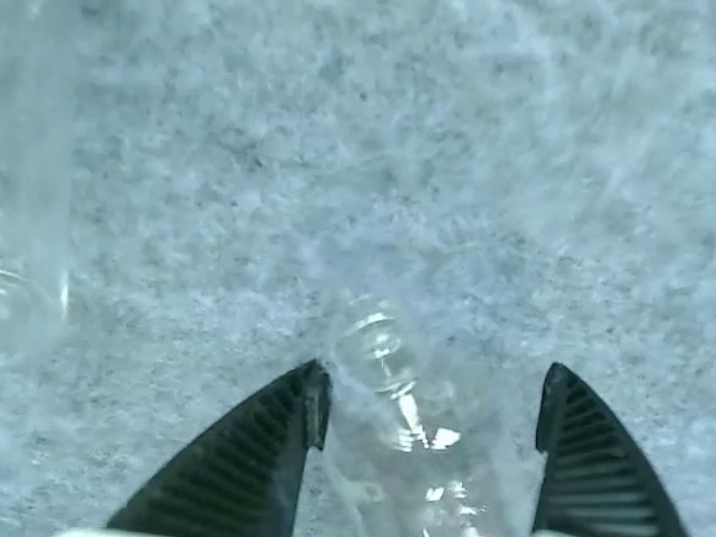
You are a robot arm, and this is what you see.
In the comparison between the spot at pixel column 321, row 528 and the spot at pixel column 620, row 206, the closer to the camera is the spot at pixel column 620, row 206.
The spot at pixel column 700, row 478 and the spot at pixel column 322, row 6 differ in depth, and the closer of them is the spot at pixel column 322, row 6.
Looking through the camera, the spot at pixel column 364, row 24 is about 4.2 inches away.
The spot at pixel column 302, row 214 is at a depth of 4.9 inches.
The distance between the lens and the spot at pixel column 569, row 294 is 5.0 inches.
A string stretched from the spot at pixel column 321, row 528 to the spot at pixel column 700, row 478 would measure 4.2 inches.
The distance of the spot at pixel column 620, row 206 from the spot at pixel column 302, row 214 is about 2.7 inches.
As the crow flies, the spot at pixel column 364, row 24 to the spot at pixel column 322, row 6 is 0.3 inches.
